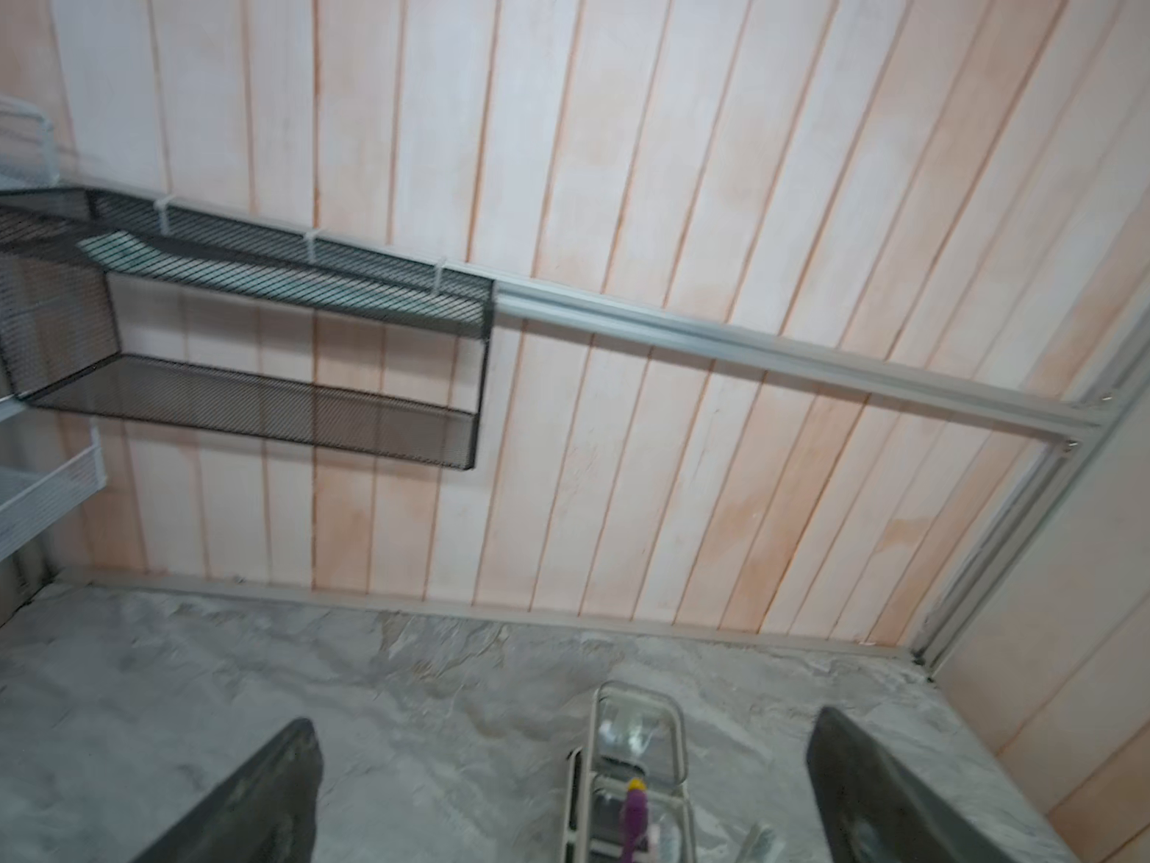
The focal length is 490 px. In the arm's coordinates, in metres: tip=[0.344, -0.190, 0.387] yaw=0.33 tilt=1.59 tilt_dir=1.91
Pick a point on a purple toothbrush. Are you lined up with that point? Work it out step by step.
Purple toothbrush: at (634, 814)
Going straight down, the gripper lands: below the image
Gap right in the image ≈ 0.085 m
Gap up in the image ≈ 0.109 m
Image right, in the arm's axes = (cos(yaw), sin(yaw)) = (cos(0.33), sin(0.33)) = (0.946, 0.324)
Image up, in the arm's axes = (-sin(yaw), cos(yaw)) = (-0.324, 0.946)
Move = gap right × image right + gap up × image up = 0.085 × (0.946, 0.324) + 0.109 × (-0.324, 0.946) = (0.045, 0.131) m
New position = tip + move = (0.344, -0.190) + (0.045, 0.131) = (0.389, -0.059) m
Length of the move = √(0.045² + 0.131²) = 0.139 m
Lined up (within 0.02 m)? 0.139 ≥ 0.02, so no
